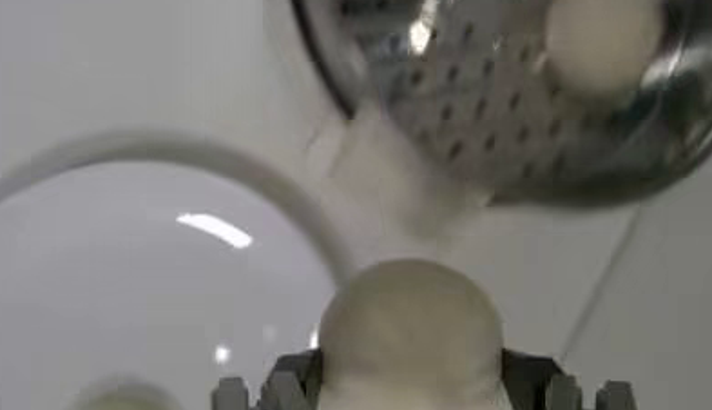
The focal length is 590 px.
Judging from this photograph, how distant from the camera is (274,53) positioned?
483 mm

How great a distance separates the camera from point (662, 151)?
364 millimetres

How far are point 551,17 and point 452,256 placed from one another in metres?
0.241

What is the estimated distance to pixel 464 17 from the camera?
0.375m

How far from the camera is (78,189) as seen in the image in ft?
1.453

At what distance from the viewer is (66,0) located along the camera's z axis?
44.1 cm

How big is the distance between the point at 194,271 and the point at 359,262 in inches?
5.39

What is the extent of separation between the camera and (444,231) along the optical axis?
0.537 meters

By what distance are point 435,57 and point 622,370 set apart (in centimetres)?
33.2

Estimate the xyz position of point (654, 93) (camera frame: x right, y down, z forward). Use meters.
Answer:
(0.194, -0.072, 0.376)

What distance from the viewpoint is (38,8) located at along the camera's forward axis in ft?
1.432

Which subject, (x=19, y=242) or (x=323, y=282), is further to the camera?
(x=323, y=282)

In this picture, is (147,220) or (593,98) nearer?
(593,98)

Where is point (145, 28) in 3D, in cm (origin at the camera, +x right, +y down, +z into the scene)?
(-15.7, -13.2, 45.6)

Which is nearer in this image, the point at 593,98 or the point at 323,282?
the point at 593,98

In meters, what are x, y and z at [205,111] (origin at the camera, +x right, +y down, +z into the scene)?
(-0.117, -0.072, 0.472)

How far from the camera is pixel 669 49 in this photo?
0.372 m

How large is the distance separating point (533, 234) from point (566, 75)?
22.5cm

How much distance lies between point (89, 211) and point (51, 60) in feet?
0.365

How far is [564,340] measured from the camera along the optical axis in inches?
22.87

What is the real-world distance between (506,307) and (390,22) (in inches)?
12.20
